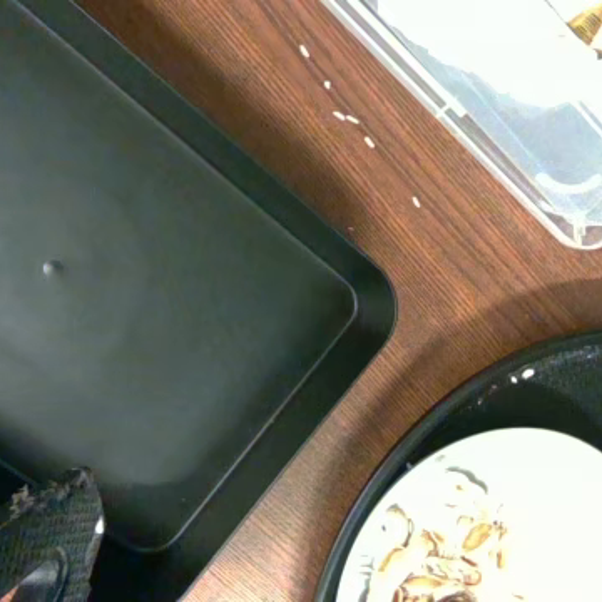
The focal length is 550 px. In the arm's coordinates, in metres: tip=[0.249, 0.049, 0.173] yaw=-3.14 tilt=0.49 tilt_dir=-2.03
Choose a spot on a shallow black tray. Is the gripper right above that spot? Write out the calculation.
Shallow black tray: at (109, 315)
Going straight down, the gripper lands at: (282, 361)
Gap right in the picture ≈ -0.080 m
Gap up in the picture ≈ 0.023 m
Picture right, in the arm's axes = (cos(yaw), sin(yaw)) = (cos(-3.14), sin(-3.14)) = (-1.000, -0.002)
Picture up, in the arm's axes = (-sin(yaw), cos(yaw)) = (0.002, -1.000)
Move = gap right * picture right + gap up * picture up = -0.080 * (-1.000, -0.002) + 0.023 * (0.002, -1.000) = (0.080, -0.023) m
New position = tip + move = (0.249, 0.049) + (0.080, -0.023) = (0.329, 0.026) m
Distance to move = sqrt(0.080^2 + (-0.023)^2) = 0.083 m
Lined up (within 0.02 m)? 0.083 >= 0.02, so no
